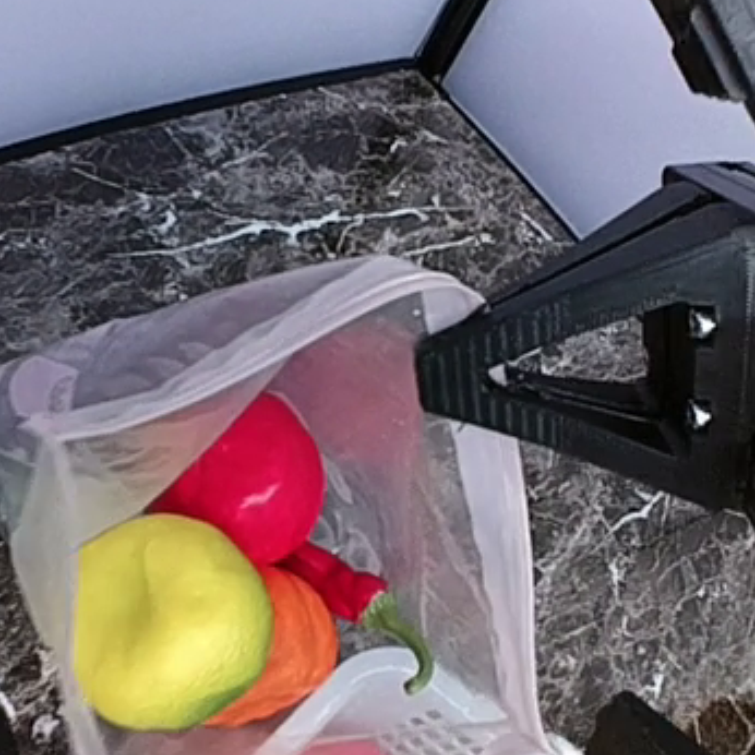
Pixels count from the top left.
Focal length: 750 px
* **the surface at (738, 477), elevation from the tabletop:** 32.0 cm.
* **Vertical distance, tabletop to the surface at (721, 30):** 38.3 cm.
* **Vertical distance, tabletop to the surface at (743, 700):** 0.0 cm.
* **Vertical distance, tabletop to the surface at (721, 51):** 38.0 cm.
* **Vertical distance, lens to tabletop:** 42.0 cm.
